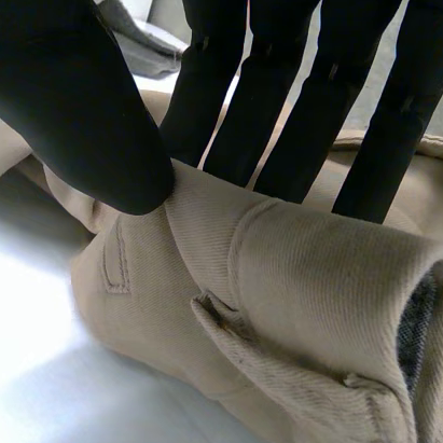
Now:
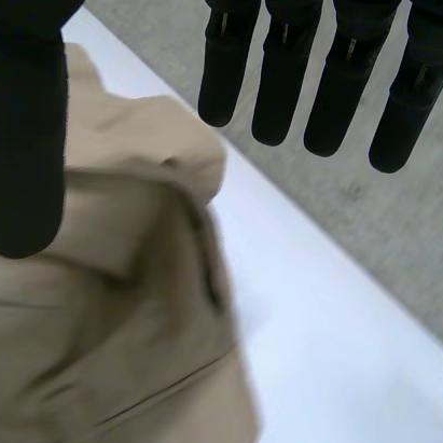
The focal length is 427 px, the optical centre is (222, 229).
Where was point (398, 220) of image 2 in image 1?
out of view
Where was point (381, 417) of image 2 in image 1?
out of view
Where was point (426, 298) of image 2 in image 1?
out of view
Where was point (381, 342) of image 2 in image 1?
out of view
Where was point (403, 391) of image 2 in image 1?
out of view
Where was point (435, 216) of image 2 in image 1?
out of view
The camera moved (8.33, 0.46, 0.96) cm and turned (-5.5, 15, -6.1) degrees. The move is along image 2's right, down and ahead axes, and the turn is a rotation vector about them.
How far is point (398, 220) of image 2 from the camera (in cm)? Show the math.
Match in image 1: out of view, so can't triangulate
Depth by eye ≈ 55.4 cm
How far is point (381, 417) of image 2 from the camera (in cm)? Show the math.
Match in image 1: out of view, so can't triangulate
Depth by eye ≈ 43.2 cm
